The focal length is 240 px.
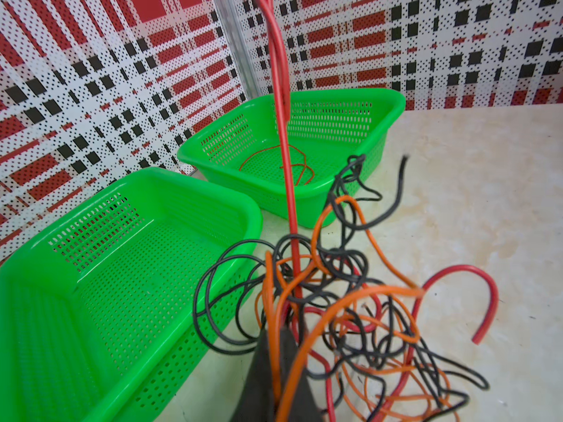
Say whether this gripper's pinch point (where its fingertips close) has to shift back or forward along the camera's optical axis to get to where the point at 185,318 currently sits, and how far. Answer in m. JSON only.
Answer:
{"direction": "forward", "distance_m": 0.088}

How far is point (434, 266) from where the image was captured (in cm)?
26.4

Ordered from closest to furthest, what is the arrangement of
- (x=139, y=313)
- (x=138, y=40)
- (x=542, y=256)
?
(x=542, y=256)
(x=139, y=313)
(x=138, y=40)

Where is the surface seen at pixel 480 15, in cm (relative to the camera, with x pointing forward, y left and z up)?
(43.0, -35.3, 32.7)

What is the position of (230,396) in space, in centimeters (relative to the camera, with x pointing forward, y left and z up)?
(22.8, 4.9, -16.7)

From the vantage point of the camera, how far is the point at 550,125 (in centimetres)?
37.0

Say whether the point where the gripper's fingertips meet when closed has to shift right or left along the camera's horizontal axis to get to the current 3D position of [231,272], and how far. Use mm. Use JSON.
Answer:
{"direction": "left", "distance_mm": 42}

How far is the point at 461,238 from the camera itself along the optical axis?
277mm

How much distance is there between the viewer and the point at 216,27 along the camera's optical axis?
0.648 m

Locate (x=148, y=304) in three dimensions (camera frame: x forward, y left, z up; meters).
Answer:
(0.330, 0.188, -0.124)

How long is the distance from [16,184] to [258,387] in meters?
0.578

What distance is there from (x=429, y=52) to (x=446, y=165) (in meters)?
0.280

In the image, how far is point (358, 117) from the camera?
428mm

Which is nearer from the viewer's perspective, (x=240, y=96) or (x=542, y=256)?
(x=542, y=256)

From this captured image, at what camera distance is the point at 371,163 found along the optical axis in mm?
361

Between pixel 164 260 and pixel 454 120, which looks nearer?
pixel 164 260

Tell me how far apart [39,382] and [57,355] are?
0.178ft

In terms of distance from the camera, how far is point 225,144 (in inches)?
21.42

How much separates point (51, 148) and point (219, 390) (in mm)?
502

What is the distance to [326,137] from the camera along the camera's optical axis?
1.618 ft

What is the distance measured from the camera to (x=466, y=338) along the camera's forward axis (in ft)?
0.693

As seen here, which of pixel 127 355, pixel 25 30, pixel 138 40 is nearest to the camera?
pixel 127 355

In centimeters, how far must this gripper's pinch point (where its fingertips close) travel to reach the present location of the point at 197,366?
21.3

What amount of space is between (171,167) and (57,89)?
0.858 feet

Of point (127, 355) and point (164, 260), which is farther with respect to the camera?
point (164, 260)

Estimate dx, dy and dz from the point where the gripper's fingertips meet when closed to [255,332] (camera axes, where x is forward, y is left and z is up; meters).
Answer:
(0.169, 0.026, -0.078)

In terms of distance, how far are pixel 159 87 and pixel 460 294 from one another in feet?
2.222
